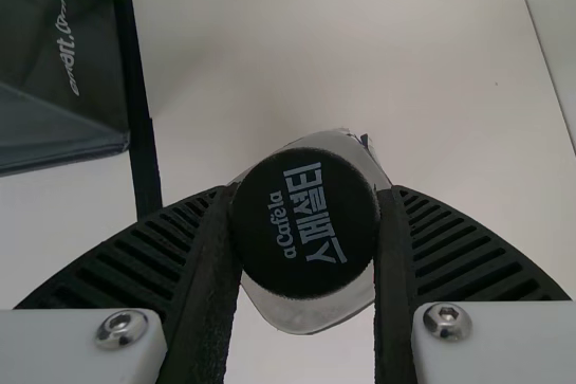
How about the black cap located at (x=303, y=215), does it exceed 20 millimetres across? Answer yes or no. yes
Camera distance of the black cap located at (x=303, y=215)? 10.2 centimetres
